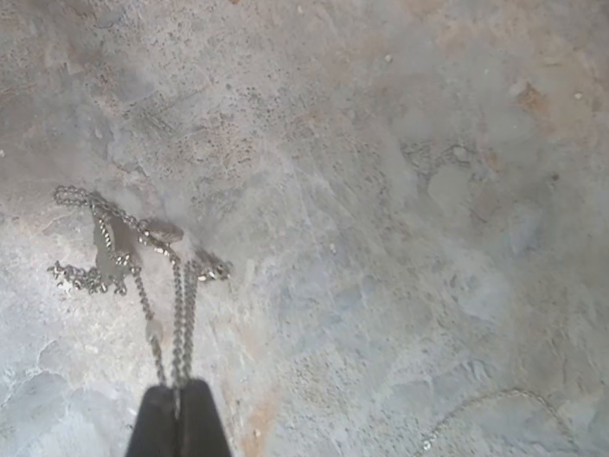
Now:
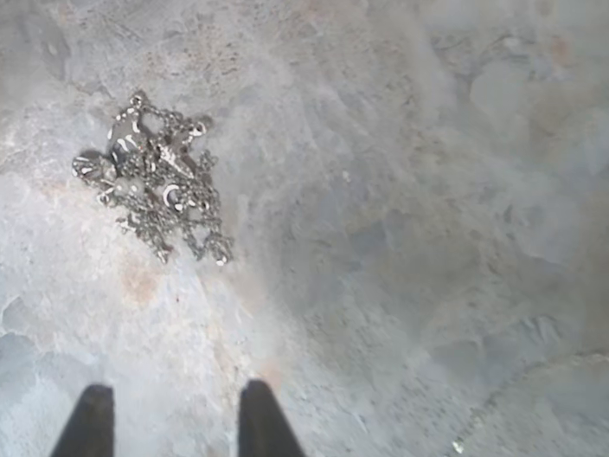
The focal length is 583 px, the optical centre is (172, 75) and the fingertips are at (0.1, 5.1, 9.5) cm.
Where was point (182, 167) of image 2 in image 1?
[201, 236]
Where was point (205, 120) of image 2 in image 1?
[222, 199]
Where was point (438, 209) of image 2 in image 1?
[401, 276]
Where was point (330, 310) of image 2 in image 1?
[315, 354]
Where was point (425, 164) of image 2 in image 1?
[392, 240]
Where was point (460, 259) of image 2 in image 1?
[417, 315]
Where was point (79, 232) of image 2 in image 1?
[111, 286]
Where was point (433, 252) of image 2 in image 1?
[397, 309]
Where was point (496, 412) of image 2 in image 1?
[440, 436]
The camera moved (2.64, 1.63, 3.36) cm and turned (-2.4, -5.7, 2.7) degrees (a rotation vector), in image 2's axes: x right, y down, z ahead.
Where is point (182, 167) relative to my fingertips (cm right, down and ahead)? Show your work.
Match in image 1: (201, 236)
Lens distortion: small
Without the rotation = (201, 236) rotated by (2.4, 5.7, -2.7) degrees = (266, 209)
Parallax in x = 266 - 182 = 84 px
Pixels from centre = 266 - 172 = 94 px
Depth = (focal length * move right - pixels from centre * move ahead) / parallax = (583 * 2.64 - 94 * 3.36) / 84 = (1539.12 - 315.84) / 84 = 1223.28 / 84 = 14.6 cm
Right of the camera ~ 0.3 cm
Down from the camera ~ 2.1 cm
From the fingertips = (right, down, depth) - fingertips = (0.3, 2.1, 14.6) - (0.1, 5.1, 9.5) = (0.2, -3.0, 5.1) cm
Is that point where the fingertips would close? no
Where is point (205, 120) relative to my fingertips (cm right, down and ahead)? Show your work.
Match in image 1: (222, 199)
Lens distortion: small
Without the rotation = (222, 199) rotated by (2.4, 5.7, -2.7) degrees = (286, 171)
Parallax in x = 286 - 205 = 81 px
Pixels from centre = 286 - 172 = 114 px
Depth = (focal length * move right - pixels from centre * move ahead) / parallax = (583 * 2.64 - 114 * 3.36) / 81 = (1539.12 - 383.04) / 81 = 1156.08 / 81 = 14.3 cm
Right of the camera = (x - centre x) * depth / focal length = (205 - 172) * 14.3 / 583 = 0.8 cm
Down from the camera = (y - centre y) * depth / focal length = (120 - 75) * 14.3 / 583 = 1.1 cm
From the fingertips = (right, down, depth) - fingertips = (0.8, 1.1, 14.3) - (0.1, 5.1, 9.5) = (0.7, -4.0, 4.8) cm
Is that point where the fingertips would close? no
